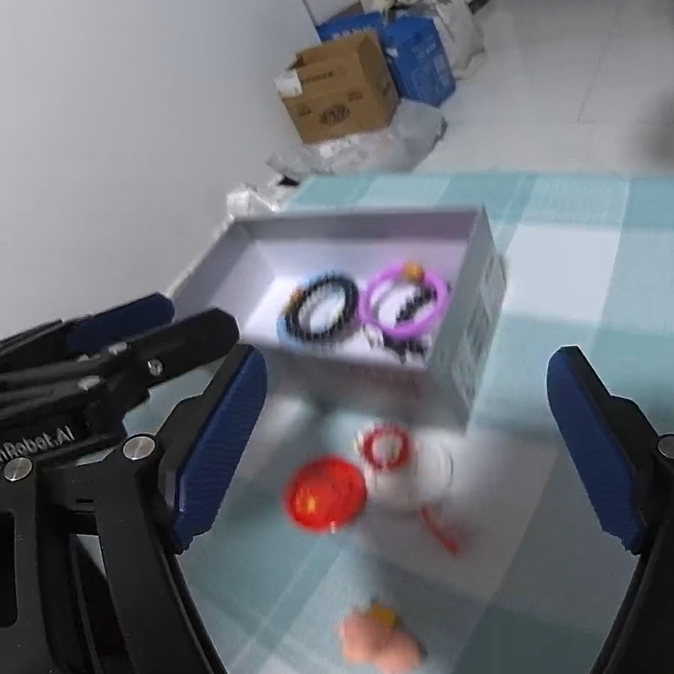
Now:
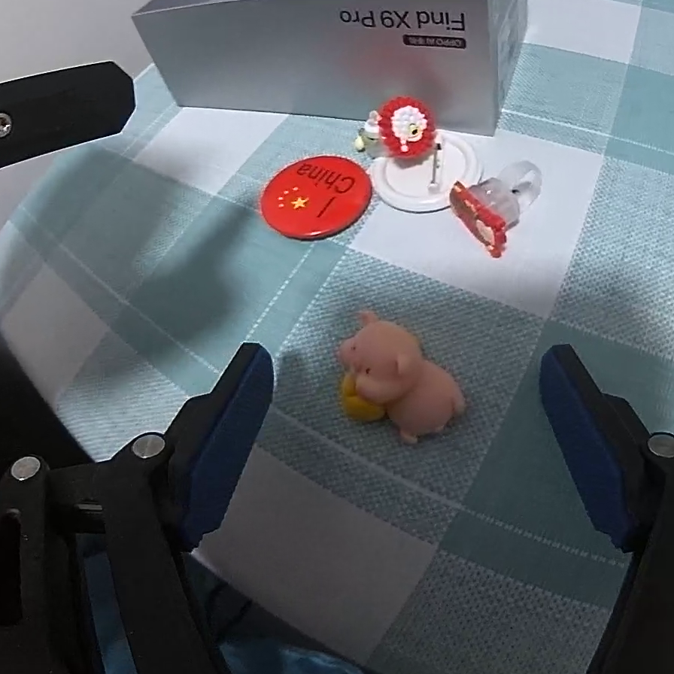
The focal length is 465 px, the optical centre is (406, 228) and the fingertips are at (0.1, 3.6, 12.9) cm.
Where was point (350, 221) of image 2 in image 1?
[349, 515]
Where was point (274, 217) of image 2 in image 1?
[292, 515]
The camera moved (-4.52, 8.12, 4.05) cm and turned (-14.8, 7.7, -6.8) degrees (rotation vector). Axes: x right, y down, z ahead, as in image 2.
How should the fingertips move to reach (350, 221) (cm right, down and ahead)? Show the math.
Same point in image 1: (349, 515)
Lens distortion: too large to triangulate
Depth by eye ≈ 16.2 cm
Right of the camera = (x - centre x) * depth / focal length = (350 - 406) * 16.2 / 465 = -2.0 cm
Down from the camera = (y - centre y) * depth / focal length = (221 - 228) * 16.2 / 465 = -0.2 cm
From the fingertips = (right, down, depth) - fingertips = (-2.0, -0.2, 16.2) - (0.1, 3.6, 12.9) = (-2.1, -3.8, 3.3) cm
If I closed now, would that point be between the fingertips? no
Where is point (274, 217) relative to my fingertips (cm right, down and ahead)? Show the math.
Same point in image 1: (292, 515)
Lens distortion: too large to triangulate
Depth by eye ≈ 16.3 cm
Right of the camera ≈ -4.8 cm
Down from the camera ≈ -0.4 cm
From the fingertips = (right, down, depth) - fingertips = (-4.8, -0.4, 16.3) - (0.1, 3.6, 12.9) = (-4.9, -4.0, 3.4) cm
If I closed now, would that point be between the fingertips? no
